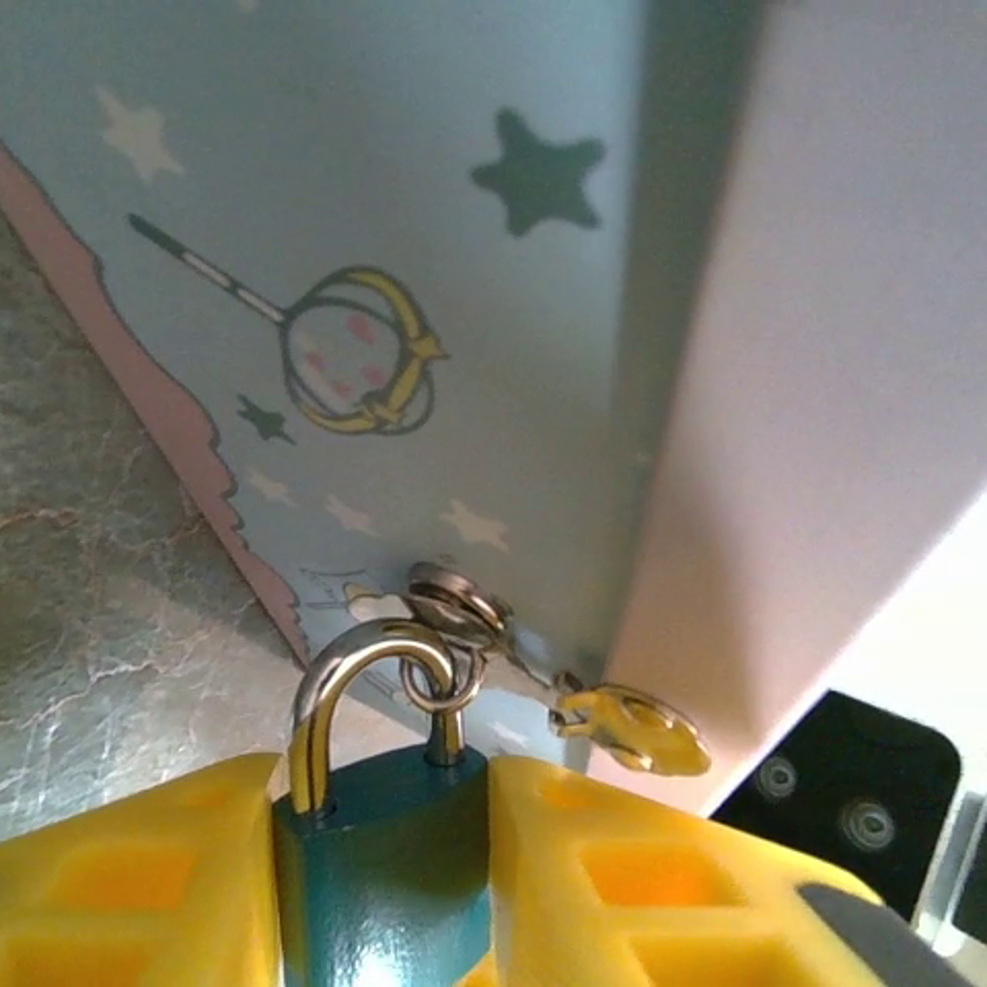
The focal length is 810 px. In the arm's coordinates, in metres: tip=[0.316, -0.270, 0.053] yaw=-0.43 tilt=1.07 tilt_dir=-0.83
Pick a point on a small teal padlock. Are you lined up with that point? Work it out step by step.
Small teal padlock: at (385, 905)
Going straight down, the gripper lands at: (119, 644)
Error right in the image ~ -0.012 m (measured in the arm's xy plane; from this camera angle, the point appears right of the landing spot)
Error up in the image ~ 0.005 m (measured in the arm's xy plane; from this camera angle, the point appears below the landing spot)
Image right, in the arm's axes = (cos(yaw), sin(yaw)) = (cos(-0.43), sin(-0.43)) = (0.909, -0.417)
Image up, in the arm's axes = (-sin(yaw), cos(yaw)) = (0.417, 0.909)
Move = error right * image right + error up * image up = -0.012 * (0.909, -0.417) + 0.005 * (0.417, 0.909) = (-0.009, 0.010) m
New position = tip + move = (0.316, -0.270) + (-0.009, 0.010) = (0.307, -0.260) m
Distance to move = sqrt((-0.009)**2 + 0.010**2) = 0.013 m
Lined up (within 0.02 m)? 0.013 < 0.02, so yes
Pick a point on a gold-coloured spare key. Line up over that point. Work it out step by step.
Gold-coloured spare key: at (632, 730)
Going straight down, the gripper lands at: (119, 644)
Error right in the image ~ 0.011 m
Error up in the image ~ 0.017 m (measured in the arm's xy plane; from this camera angle, the point appears below the landing spot)
Image right, in the arm's axes = (cos(yaw), sin(yaw)) = (cos(-0.43), sin(-0.43)) = (0.909, -0.417)
Image up, in the arm's axes = (-sin(yaw), cos(yaw)) = (0.417, 0.909)
Move = error right * image right + error up * image up = 0.011 * (0.909, -0.417) + 0.017 * (0.417, 0.909) = (0.017, 0.011) m
New position = tip + move = (0.316, -0.270) + (0.017, 0.011) = (0.333, -0.259) m
Distance to move = sqrt(0.017**2 + 0.011**2) = 0.02025 m
Lined up to begin with (within 0.02 m)? 0.02025 >= 0.02, so no
